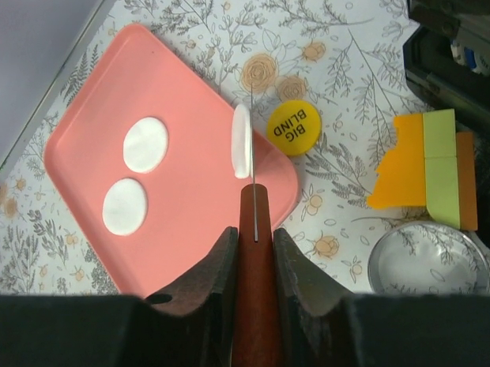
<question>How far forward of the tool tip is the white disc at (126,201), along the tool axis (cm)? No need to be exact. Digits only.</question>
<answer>15</answer>
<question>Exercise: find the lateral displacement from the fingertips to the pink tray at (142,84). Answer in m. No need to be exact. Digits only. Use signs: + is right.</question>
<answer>-0.13</answer>
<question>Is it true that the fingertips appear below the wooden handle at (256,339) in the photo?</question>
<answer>no</answer>
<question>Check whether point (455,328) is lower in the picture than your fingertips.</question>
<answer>yes</answer>
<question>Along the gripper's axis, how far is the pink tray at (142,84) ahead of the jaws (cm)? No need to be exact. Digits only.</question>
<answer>26</answer>
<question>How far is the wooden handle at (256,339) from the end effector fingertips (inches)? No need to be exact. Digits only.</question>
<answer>2</answer>
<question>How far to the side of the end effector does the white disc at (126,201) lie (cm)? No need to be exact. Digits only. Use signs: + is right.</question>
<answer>-14</answer>
